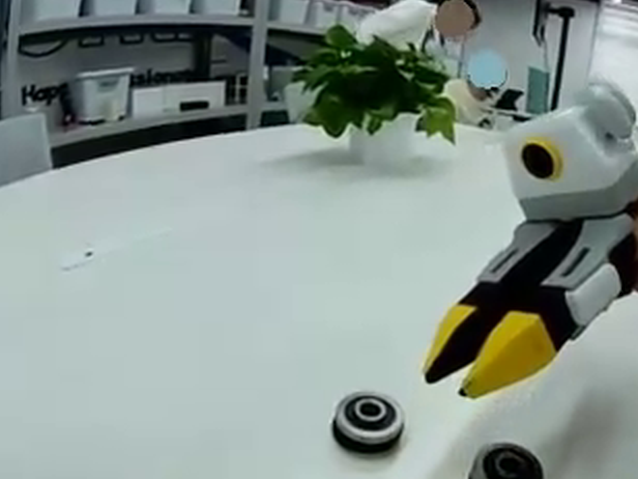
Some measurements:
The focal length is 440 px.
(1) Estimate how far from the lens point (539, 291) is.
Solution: approximately 19 cm
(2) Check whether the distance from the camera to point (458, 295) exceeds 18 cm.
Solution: yes
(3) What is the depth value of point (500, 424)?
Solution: approximately 25 cm
